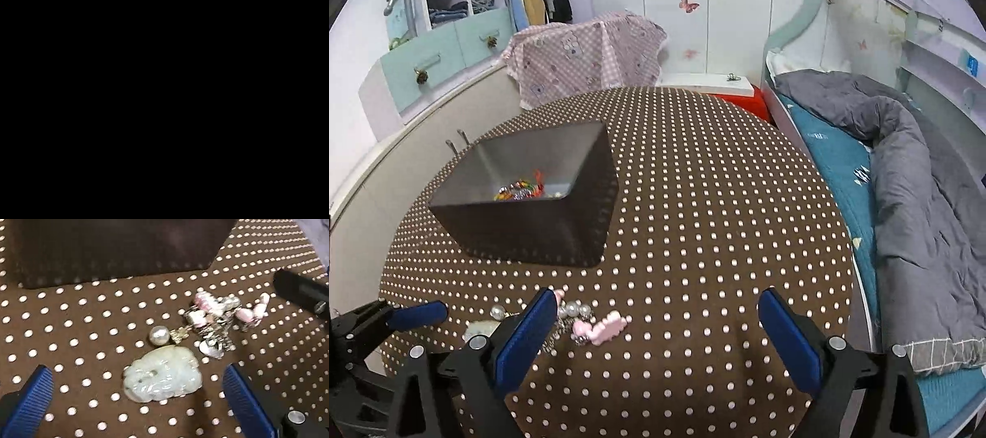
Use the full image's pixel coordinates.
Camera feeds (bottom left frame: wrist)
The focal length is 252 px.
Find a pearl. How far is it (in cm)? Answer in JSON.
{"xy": [159, 334], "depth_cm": 14.1}
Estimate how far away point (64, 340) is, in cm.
13.2
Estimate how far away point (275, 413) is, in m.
0.070
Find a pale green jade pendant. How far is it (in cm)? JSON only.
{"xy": [162, 377], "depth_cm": 12.4}
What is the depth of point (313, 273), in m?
0.241
